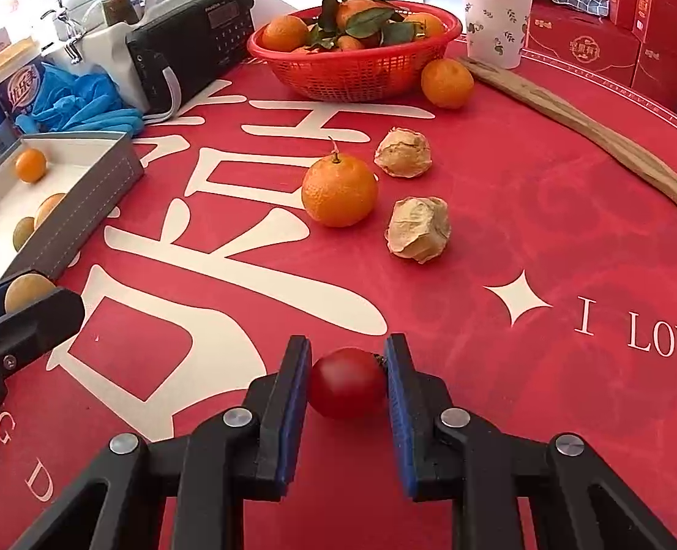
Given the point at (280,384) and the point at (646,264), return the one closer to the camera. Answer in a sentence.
Looking at the point at (280,384) and the point at (646,264), the camera sits closer to the point at (280,384).
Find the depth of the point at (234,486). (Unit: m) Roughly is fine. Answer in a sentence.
The z-distance from the camera to the point at (234,486) is 0.07 meters.
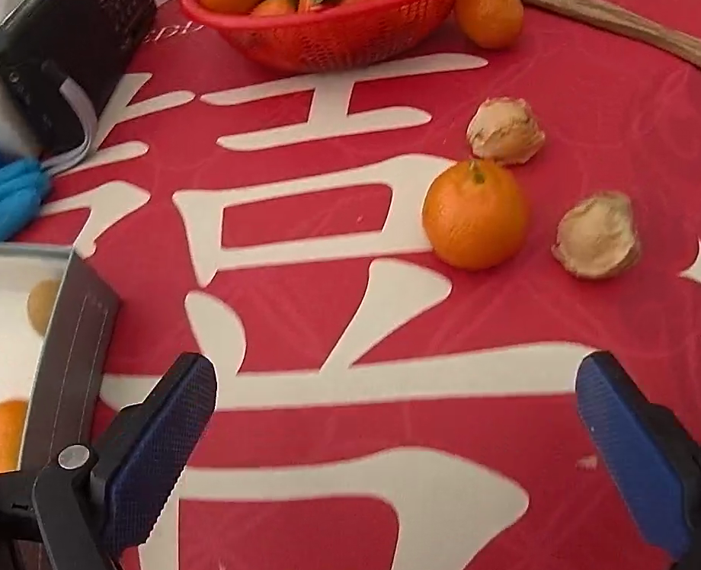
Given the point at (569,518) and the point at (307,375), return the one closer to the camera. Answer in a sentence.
Looking at the point at (569,518) and the point at (307,375), the camera sits closer to the point at (569,518).
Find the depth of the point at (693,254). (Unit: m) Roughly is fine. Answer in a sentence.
The z-distance from the camera to the point at (693,254) is 0.14 meters.
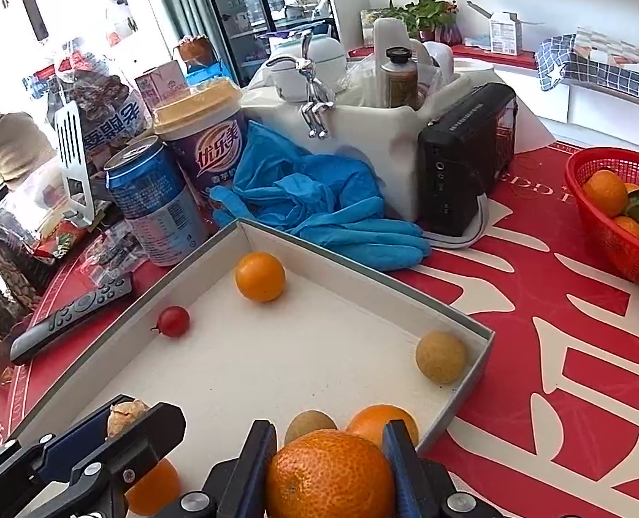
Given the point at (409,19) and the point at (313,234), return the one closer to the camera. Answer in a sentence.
Looking at the point at (409,19) and the point at (313,234), the camera sits closer to the point at (313,234).
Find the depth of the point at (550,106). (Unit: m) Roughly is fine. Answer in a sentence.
The z-distance from the camera to the point at (550,106) is 1.24 meters.
